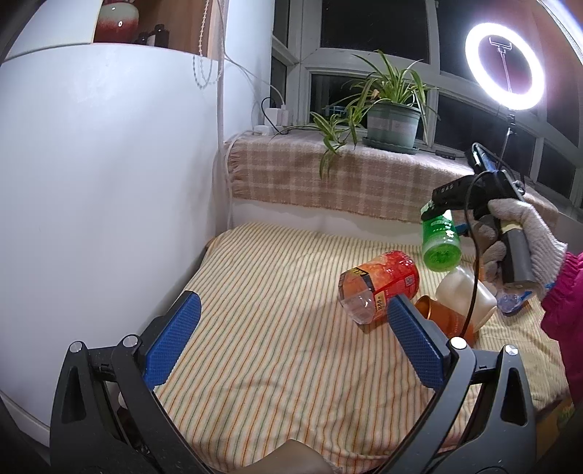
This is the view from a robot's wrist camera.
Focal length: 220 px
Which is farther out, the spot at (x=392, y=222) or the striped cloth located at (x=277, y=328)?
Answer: Comparing how far the spot at (x=392, y=222) and the striped cloth located at (x=277, y=328) are from the camera, the farther is the spot at (x=392, y=222).
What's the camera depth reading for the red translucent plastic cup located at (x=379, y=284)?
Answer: The estimated depth of the red translucent plastic cup located at (x=379, y=284) from the camera is 258 millimetres.
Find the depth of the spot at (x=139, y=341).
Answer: The spot at (x=139, y=341) has a depth from the camera of 61 millimetres.
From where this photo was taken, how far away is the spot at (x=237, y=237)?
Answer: Seen from the camera, the spot at (x=237, y=237) lies at a depth of 489 millimetres.
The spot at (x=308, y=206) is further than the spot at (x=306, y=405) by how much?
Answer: The offset in depth of the spot at (x=308, y=206) relative to the spot at (x=306, y=405) is 307 millimetres.
